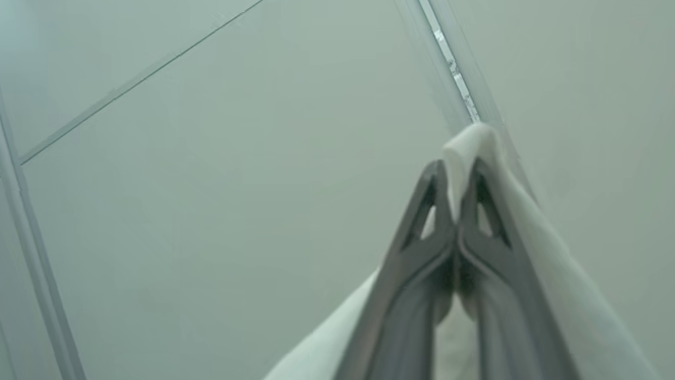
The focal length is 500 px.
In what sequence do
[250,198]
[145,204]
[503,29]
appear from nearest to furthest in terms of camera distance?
[503,29], [250,198], [145,204]

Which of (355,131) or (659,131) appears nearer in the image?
(659,131)

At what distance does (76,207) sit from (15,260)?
0.195 meters

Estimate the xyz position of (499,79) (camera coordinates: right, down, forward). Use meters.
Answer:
(0.234, -0.158, 0.689)

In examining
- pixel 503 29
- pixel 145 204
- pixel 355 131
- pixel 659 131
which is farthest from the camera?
pixel 145 204

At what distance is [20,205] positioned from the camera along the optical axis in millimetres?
1180

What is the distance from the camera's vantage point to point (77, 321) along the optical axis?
112.2cm

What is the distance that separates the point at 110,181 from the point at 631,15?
3.168 feet

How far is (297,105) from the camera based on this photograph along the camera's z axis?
0.841 metres

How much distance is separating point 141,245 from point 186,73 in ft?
1.082

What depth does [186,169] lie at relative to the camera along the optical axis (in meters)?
0.964

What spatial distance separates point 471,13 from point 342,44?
0.212 m

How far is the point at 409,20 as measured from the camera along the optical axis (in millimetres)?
730

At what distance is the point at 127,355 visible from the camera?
1062 millimetres

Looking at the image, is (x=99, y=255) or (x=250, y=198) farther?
(x=99, y=255)

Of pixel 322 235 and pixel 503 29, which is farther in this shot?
pixel 322 235

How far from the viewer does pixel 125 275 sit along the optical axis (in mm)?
1050

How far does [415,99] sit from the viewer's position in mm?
739

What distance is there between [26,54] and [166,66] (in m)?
0.391

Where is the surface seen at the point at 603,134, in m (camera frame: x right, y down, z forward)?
(0.359, -0.072, 0.625)

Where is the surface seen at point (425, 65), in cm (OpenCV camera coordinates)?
(13.0, -18.5, 72.6)

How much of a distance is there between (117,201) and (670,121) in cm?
97.0

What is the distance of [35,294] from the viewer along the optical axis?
45.18 inches
